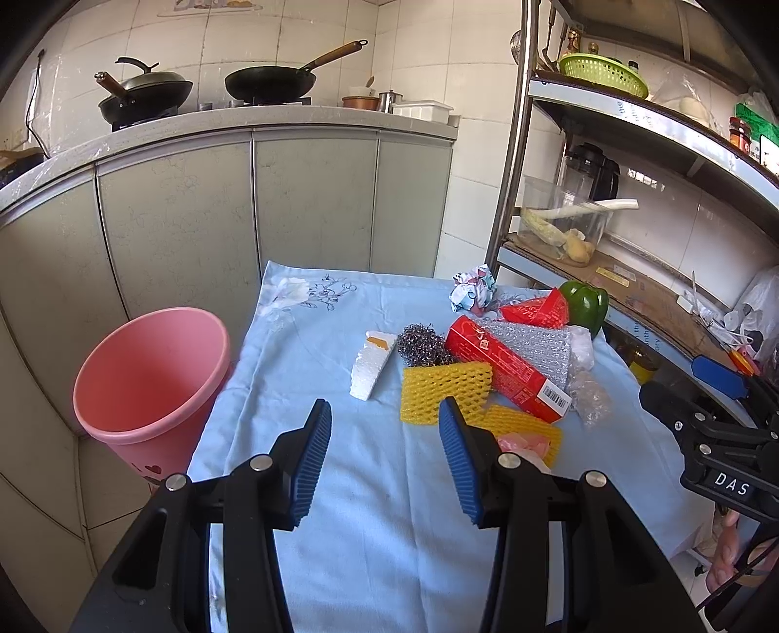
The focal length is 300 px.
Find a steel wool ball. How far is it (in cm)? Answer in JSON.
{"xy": [420, 345], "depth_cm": 27.9}
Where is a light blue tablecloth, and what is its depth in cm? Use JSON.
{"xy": [379, 526], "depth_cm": 17.3}
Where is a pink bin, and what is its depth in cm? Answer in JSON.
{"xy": [145, 375], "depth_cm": 33.6}
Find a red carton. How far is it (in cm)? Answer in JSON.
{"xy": [506, 372], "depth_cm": 24.9}
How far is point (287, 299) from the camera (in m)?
0.382
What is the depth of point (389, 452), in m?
0.228
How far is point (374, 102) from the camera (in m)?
1.019
